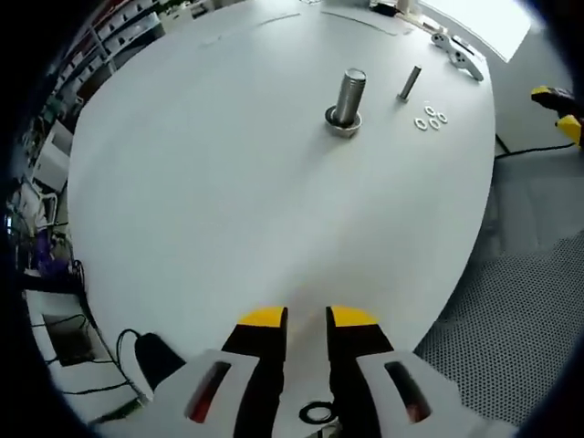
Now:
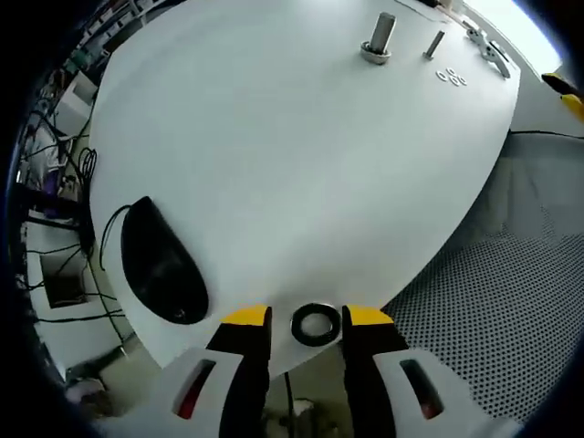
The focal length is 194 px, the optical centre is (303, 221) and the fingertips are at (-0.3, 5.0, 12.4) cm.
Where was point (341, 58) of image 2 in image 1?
[309, 136]
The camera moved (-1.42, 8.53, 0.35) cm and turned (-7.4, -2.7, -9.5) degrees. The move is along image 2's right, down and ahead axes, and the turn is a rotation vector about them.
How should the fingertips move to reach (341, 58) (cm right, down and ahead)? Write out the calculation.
Match in image 1: (309, 136)
Lens distortion: too large to triangulate
Estimated depth ≈ 15.6 cm
Right of the camera ≈ 4.3 cm
Down from the camera ≈ -18.3 cm
From the fingertips = (right, down, depth) - fingertips = (4.3, -18.3, 15.6) - (-0.3, 5.0, 12.4) = (4.6, -23.3, 3.2) cm
Is that point where the fingertips would close? no
